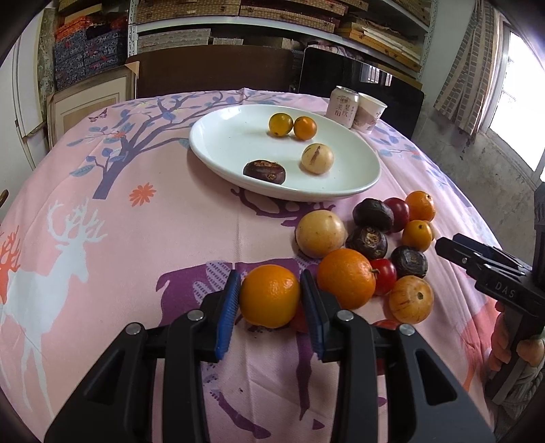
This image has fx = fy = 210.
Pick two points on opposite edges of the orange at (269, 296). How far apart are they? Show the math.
True size ≈ 3.6 cm
Edge pixels: (263, 327), (276, 264)
Size in the image = √((276 − 263)² + (327 − 264)²) = 64 px
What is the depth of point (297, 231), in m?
0.17
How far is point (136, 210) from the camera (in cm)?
17.8
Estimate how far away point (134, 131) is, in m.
0.29
